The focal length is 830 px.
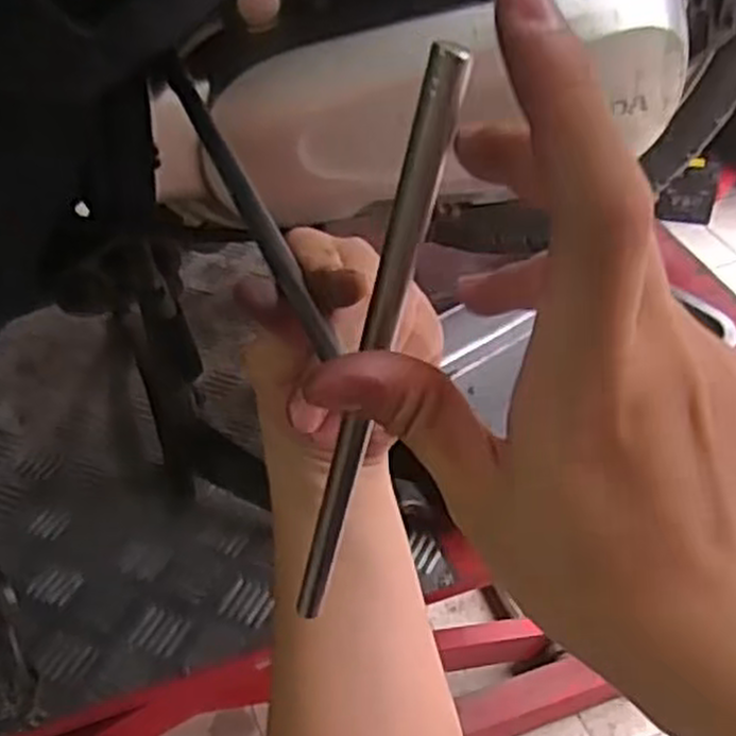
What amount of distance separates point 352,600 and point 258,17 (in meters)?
0.316

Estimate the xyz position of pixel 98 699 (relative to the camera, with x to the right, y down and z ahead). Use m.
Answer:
(-0.193, 0.238, 0.561)

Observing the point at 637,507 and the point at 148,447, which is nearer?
the point at 637,507

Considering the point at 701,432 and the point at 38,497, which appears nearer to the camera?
the point at 701,432

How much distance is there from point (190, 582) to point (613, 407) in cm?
50.7

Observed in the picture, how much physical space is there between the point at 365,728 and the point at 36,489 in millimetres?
483

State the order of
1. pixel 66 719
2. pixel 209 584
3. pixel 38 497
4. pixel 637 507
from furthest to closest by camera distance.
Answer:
pixel 38 497
pixel 209 584
pixel 66 719
pixel 637 507

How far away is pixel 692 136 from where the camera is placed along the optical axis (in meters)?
0.818

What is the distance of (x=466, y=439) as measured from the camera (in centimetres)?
21.9

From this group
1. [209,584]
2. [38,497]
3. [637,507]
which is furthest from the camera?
[38,497]

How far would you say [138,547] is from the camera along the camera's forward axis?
25.83 inches

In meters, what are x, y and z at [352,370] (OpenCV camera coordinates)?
(-0.004, 0.003, 0.211)

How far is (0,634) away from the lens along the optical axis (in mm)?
439

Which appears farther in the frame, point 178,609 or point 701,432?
point 178,609

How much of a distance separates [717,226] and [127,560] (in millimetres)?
1662

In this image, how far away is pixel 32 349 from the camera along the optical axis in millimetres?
853

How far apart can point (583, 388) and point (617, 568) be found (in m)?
0.050

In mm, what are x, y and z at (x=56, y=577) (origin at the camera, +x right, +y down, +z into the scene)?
(-246, 170, 644)

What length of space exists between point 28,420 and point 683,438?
2.367 ft

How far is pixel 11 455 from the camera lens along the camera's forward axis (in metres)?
0.764

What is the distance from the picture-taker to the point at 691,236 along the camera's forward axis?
6.140ft

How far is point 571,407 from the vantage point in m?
0.180

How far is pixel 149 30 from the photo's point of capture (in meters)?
0.398
